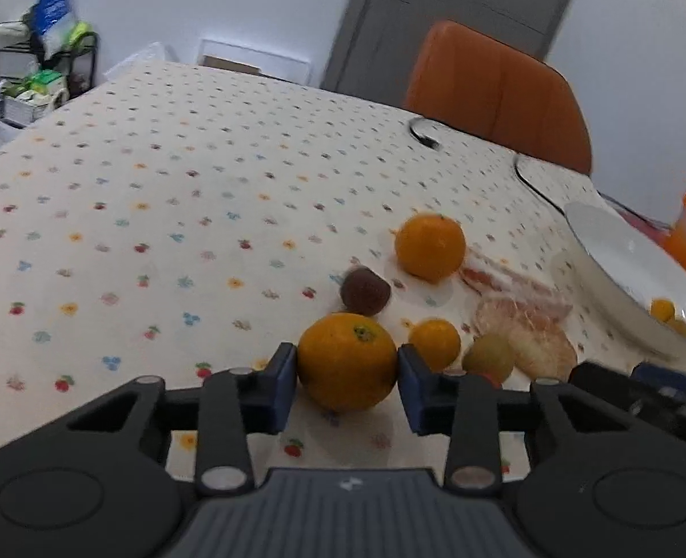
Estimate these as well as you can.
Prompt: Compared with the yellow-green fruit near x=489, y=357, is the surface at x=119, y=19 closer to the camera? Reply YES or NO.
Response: NO.

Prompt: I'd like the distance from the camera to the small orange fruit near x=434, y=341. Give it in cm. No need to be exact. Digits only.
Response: 19

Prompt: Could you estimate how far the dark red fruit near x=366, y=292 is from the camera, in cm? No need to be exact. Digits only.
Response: 21

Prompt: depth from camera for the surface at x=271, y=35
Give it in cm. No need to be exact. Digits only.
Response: 148

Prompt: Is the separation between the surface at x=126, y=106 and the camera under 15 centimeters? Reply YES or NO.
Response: NO.

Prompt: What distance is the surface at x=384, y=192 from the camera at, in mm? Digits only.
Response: 334

